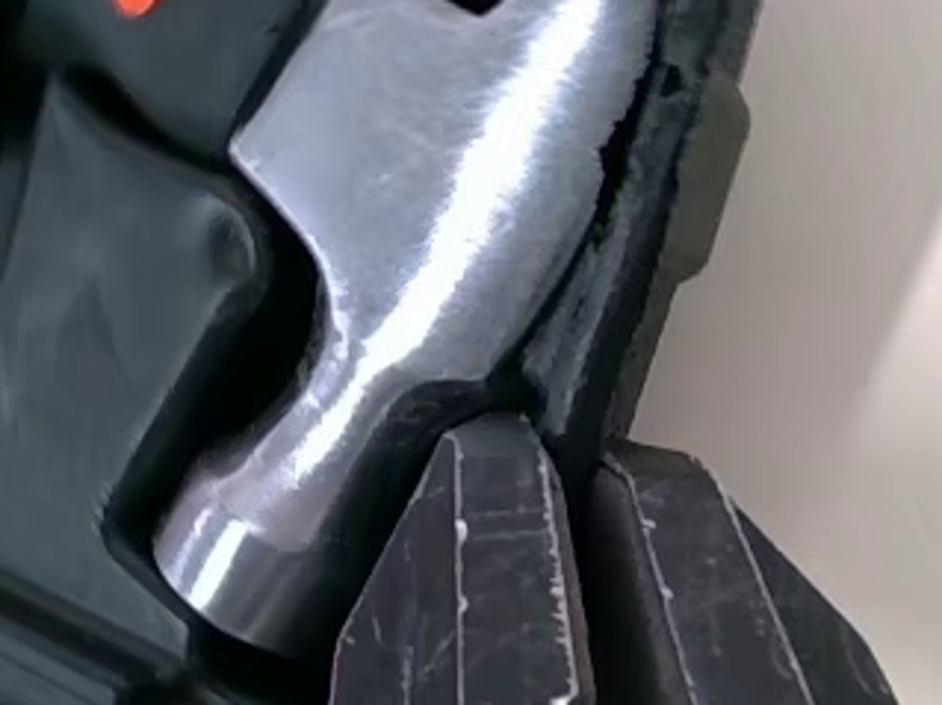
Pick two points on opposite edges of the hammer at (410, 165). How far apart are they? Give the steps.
True span ≈ 3.0 cm
Edge pixels: (272, 88), (571, 255)
Span in the image = √((571 − 272)² + (255 − 88)²) = 342 px
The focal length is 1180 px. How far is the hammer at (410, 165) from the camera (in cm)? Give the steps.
Depth = focal length × true span / span in the image = 1180 × 3.0 / 342 = 10.4 cm
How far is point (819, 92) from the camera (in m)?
0.127
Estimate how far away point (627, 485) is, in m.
0.092
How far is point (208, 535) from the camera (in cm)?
10.8
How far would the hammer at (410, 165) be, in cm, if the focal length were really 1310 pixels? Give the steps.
Depth = focal length × true span / span in the image = 1310 × 3.0 / 342 = 11.5 cm
